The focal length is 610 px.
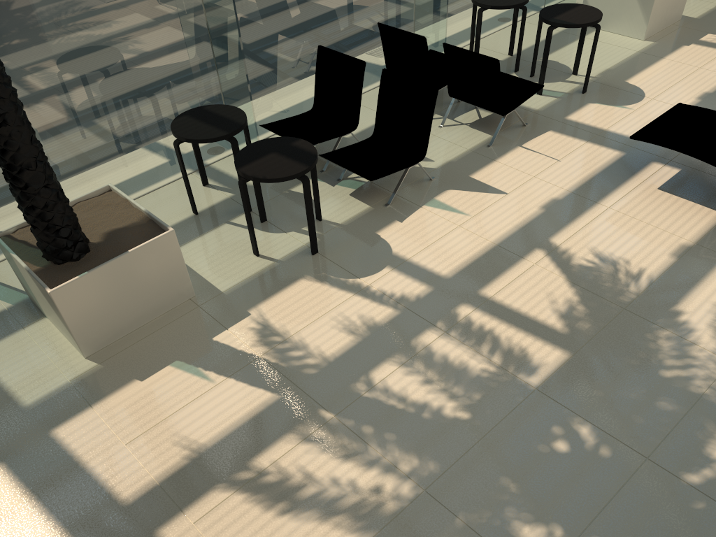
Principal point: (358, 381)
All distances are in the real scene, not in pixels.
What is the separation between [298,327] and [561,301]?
6.76 ft

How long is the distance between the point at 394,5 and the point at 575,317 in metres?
4.76

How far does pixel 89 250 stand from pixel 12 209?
1.47m

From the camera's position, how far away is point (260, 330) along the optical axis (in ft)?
15.5

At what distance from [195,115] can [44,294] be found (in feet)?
7.54

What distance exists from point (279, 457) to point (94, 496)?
1164 millimetres

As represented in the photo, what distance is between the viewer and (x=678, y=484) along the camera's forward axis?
3.64m

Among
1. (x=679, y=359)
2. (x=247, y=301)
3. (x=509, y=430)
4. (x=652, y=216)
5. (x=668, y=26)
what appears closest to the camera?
(x=509, y=430)

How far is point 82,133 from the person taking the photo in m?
5.41

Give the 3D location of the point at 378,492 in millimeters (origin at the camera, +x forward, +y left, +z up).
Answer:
(3705, -125, -673)

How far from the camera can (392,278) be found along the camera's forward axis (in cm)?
506

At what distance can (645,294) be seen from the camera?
478 cm

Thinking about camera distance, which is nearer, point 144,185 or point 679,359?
point 679,359

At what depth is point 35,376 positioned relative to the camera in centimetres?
451

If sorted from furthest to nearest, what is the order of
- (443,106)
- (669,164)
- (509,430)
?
(443,106), (669,164), (509,430)

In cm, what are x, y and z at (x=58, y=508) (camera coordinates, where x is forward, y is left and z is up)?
(374, 184, -78)

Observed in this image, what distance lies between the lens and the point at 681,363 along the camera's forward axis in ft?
14.0

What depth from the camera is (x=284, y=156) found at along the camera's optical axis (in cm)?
496

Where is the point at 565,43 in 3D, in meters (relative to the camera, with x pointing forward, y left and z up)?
(8.20, -2.79, 4.56)

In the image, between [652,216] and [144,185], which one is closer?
[652,216]

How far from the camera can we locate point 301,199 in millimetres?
5938

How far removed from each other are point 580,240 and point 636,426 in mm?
2027
